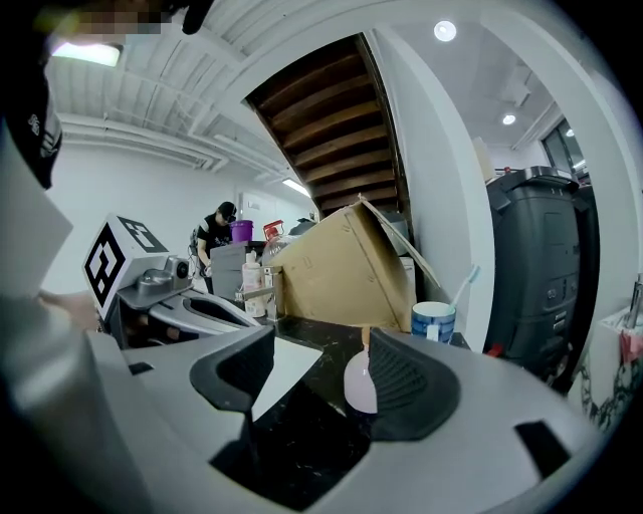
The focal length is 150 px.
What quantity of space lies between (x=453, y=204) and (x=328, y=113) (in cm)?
161.7

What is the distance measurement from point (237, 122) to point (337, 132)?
115.8 centimetres

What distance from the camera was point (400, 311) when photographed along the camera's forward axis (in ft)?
1.071

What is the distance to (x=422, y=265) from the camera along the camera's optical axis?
27.4 cm

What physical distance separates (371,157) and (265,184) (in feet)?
7.458

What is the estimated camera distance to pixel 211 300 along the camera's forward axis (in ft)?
0.465

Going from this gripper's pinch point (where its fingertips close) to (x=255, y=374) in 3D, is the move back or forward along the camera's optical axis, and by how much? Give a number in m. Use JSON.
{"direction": "back", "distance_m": 0.042}

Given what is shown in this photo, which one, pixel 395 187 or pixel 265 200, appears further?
pixel 265 200

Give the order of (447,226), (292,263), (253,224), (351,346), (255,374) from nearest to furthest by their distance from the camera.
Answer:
(255,374)
(351,346)
(292,263)
(447,226)
(253,224)

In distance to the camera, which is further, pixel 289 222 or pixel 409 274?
pixel 289 222

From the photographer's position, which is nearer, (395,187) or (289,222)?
(395,187)

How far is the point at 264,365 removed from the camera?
7.4 cm

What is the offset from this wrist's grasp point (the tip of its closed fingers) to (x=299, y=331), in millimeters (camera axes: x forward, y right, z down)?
(271, -52, 154)

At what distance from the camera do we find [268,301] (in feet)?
1.456

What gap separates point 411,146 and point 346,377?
1641 mm

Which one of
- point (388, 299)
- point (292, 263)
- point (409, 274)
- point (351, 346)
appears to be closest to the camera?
point (351, 346)

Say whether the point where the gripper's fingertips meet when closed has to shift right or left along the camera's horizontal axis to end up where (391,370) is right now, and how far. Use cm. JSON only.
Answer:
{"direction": "right", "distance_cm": 4.2}

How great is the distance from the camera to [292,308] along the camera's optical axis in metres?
0.481

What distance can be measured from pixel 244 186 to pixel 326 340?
307.0 centimetres

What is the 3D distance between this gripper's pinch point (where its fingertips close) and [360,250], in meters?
0.240

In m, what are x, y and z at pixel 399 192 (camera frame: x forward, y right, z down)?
(1.873, 1.067, -0.857)

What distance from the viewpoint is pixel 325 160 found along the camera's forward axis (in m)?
1.759

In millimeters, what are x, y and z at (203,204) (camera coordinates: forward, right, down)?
(1934, -1826, -775)

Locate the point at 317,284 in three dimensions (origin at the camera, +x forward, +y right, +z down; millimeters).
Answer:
(403, -10, 82)

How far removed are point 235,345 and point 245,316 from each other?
0.332 feet

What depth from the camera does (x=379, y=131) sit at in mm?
1301

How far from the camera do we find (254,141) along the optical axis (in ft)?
5.905
